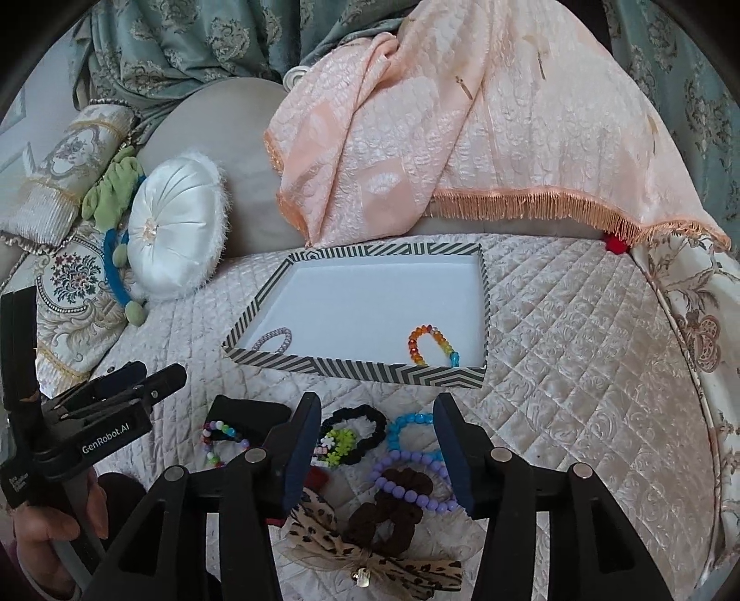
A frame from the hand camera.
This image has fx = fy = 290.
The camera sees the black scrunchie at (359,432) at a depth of 26.2 centimetres.
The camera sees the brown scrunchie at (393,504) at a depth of 18.5 centimetres.
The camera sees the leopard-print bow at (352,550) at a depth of 16.0 centimetres.
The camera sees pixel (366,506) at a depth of 18.9 centimetres.
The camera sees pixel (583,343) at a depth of 26.8 centimetres.
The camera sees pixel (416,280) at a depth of 41.0 centimetres.
